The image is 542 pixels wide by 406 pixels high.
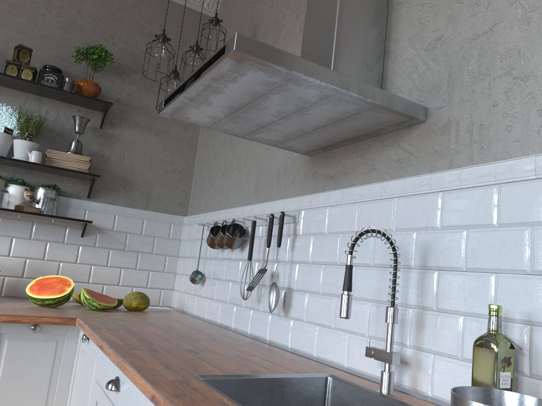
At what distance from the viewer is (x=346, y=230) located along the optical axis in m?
1.78

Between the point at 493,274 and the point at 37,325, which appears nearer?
the point at 493,274

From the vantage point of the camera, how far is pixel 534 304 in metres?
1.11

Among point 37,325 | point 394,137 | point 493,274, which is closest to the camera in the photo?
point 493,274

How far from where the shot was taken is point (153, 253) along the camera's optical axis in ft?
10.9

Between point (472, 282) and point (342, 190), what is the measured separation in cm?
70

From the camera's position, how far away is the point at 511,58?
4.39 feet

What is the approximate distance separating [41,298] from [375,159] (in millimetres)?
1893

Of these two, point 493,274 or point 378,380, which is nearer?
point 493,274

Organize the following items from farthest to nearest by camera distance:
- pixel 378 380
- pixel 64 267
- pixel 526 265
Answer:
pixel 64 267, pixel 378 380, pixel 526 265

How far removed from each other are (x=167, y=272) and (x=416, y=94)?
7.66 ft

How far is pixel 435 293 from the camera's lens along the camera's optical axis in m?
1.37

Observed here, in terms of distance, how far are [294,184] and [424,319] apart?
3.44 ft

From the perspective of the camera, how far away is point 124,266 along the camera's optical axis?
3.20 m

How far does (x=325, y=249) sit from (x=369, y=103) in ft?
2.11

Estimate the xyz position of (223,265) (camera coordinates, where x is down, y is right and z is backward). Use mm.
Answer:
(361, -392, -2698)

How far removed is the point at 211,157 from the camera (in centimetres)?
331

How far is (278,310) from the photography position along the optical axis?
210 cm

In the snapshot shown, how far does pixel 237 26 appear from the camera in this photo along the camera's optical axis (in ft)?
10.9

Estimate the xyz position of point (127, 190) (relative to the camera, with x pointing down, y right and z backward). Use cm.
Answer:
(-9, -115, -329)

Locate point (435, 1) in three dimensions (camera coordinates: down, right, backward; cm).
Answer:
(-71, 51, -165)

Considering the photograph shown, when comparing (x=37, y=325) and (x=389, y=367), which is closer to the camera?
(x=389, y=367)

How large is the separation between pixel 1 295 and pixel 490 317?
2.82 meters
